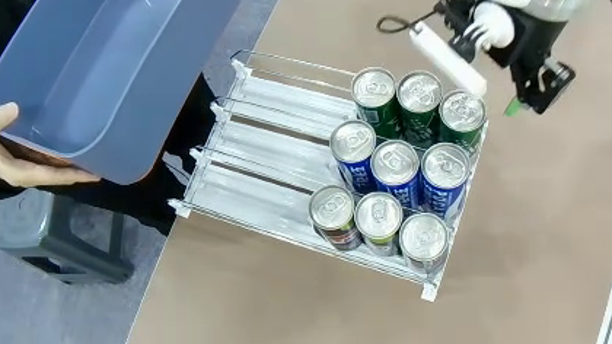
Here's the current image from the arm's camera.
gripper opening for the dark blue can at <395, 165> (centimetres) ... 5
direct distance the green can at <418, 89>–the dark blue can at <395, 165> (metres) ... 0.09
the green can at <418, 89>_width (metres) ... 0.04
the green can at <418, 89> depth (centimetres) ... 57
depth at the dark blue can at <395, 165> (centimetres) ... 55
